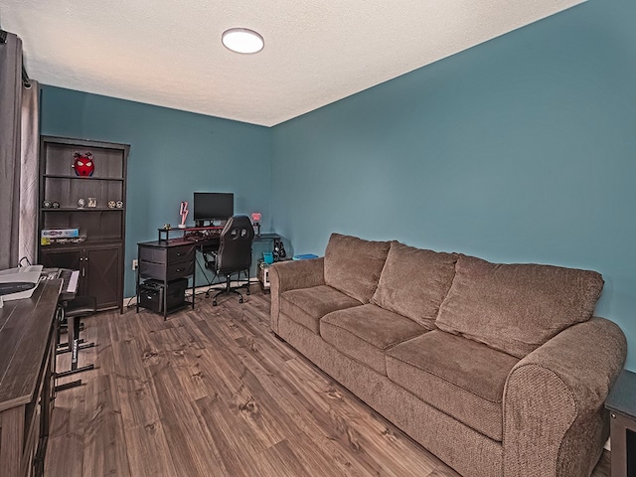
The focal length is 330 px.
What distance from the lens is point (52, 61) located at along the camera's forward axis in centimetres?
284

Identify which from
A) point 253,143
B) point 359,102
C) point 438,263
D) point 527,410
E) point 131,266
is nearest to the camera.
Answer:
point 527,410

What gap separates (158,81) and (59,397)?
112 inches

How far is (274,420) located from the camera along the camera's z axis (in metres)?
1.96

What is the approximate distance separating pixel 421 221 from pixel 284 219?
247 cm

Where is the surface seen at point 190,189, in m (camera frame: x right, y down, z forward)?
(-1.72, -0.66, 4.41)

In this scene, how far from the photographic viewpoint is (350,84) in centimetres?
327

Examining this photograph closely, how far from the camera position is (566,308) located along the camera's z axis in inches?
66.2

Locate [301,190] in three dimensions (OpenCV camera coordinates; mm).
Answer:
(-223, -656, 4465)

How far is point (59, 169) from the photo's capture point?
3.50 meters

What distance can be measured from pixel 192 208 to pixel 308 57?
2.63m

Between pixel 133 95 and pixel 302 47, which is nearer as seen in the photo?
pixel 302 47

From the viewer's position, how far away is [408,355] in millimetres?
1803

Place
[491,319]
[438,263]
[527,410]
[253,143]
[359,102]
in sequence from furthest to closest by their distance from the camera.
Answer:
[253,143]
[359,102]
[438,263]
[491,319]
[527,410]

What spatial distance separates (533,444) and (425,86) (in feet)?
8.40

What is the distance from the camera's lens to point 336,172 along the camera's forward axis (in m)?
3.81

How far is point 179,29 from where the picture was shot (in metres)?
2.26

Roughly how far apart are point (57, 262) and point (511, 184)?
4.11 m

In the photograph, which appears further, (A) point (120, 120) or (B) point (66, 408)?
(A) point (120, 120)

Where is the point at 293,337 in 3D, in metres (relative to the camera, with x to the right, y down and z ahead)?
(-0.21, 0.86, 2.85)

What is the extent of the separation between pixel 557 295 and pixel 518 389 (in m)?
0.69

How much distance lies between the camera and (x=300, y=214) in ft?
14.8
